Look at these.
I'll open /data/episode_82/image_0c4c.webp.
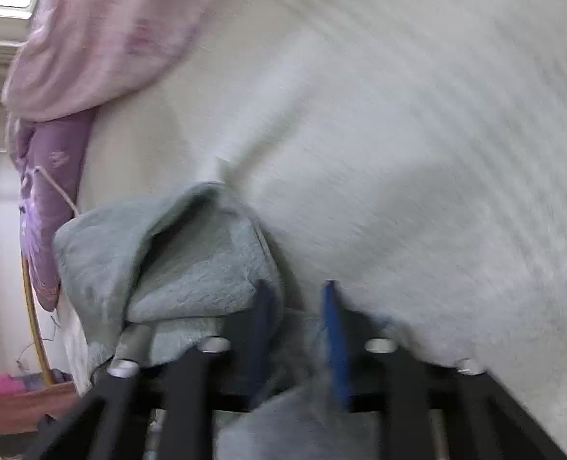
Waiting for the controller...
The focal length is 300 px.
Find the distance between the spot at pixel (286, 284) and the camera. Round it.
I'd estimate 5 inches.
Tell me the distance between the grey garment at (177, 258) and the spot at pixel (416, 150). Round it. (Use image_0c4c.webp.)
They're about 5 inches apart.
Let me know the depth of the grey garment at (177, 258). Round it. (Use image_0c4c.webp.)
Roughly 5 inches.
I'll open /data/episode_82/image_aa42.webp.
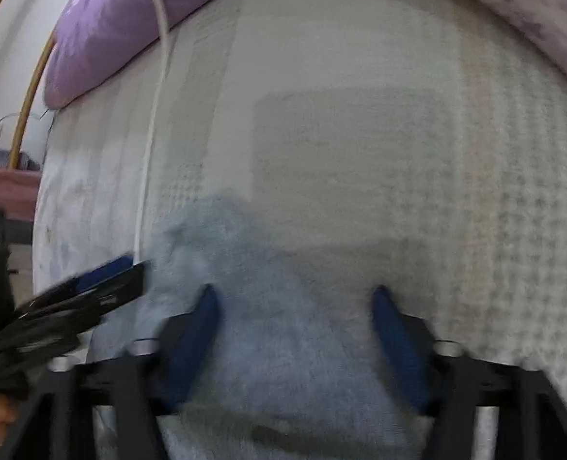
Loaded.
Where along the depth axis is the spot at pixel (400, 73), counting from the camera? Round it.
Maybe 5 inches.
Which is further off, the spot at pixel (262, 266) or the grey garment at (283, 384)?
The spot at pixel (262, 266), I'd say.
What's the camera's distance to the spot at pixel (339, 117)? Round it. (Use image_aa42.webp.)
Approximately 5 inches.
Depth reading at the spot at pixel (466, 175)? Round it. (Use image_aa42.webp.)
Its depth is about 4 inches.
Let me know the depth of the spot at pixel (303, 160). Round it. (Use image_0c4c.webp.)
About 5 inches from the camera.
